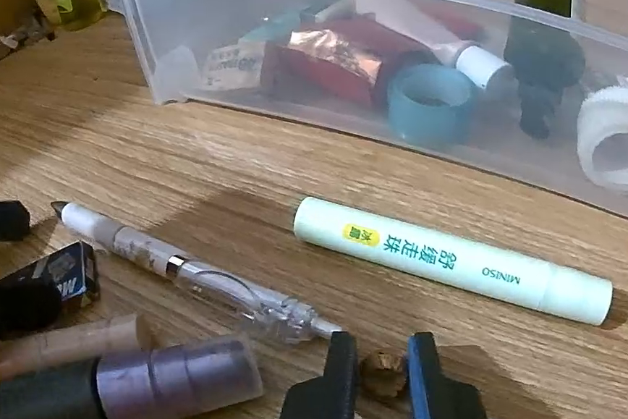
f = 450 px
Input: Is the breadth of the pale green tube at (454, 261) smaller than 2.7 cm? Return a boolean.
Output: True
